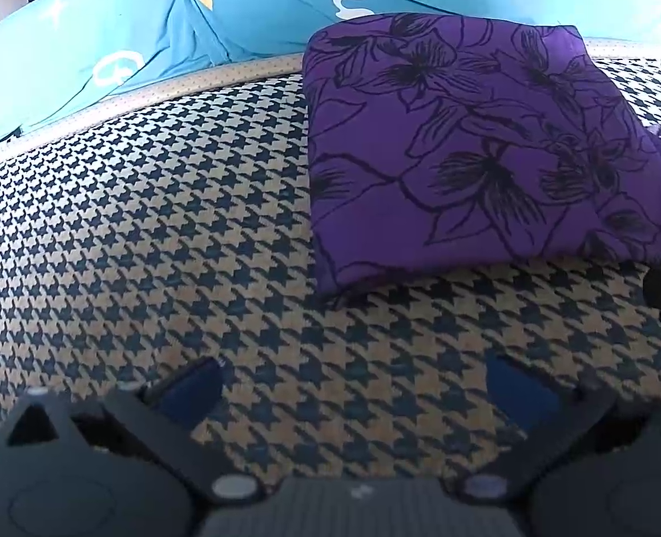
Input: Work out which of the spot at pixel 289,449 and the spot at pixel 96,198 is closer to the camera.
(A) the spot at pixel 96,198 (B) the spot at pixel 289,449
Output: (B) the spot at pixel 289,449
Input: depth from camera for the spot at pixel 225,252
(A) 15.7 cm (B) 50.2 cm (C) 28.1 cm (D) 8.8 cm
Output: (C) 28.1 cm
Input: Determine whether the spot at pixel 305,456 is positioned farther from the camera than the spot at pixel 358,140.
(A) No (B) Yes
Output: (A) No
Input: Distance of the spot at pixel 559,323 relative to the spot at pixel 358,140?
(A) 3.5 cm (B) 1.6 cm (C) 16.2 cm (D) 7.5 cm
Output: (C) 16.2 cm
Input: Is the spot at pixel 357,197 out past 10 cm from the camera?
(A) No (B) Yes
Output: (B) Yes
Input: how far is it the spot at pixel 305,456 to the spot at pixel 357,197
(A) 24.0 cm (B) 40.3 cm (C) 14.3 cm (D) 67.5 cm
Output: (C) 14.3 cm
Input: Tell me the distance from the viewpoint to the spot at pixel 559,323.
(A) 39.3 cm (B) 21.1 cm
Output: (B) 21.1 cm
